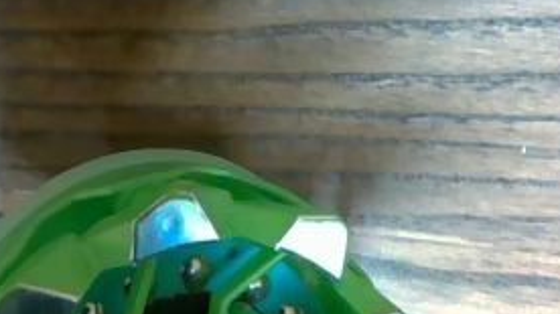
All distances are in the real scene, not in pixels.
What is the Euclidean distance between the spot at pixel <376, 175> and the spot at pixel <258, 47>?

~27 mm

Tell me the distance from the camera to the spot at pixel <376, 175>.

Looks like 103 mm.

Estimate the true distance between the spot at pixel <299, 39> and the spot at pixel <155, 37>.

Looks like 20 mm.

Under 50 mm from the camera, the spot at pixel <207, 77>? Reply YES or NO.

NO

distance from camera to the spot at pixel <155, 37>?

The camera is 89 mm from the spot at pixel <155, 37>.

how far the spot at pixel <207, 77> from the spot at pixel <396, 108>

Roughly 27 mm in a straight line.

